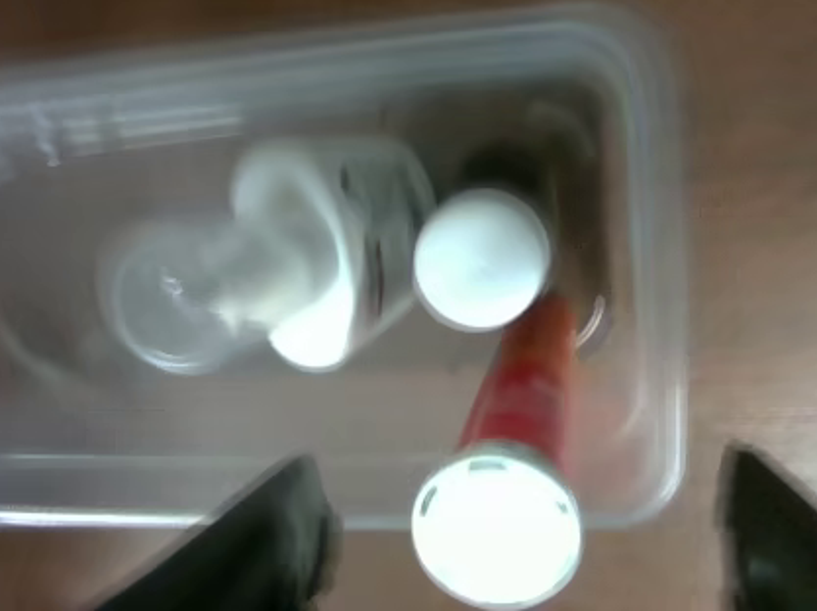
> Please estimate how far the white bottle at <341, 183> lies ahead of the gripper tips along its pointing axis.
94 mm
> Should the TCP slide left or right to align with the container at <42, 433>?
left
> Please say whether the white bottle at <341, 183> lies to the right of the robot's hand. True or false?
false
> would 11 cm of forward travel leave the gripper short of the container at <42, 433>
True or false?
true
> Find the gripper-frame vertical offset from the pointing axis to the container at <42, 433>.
140 mm down
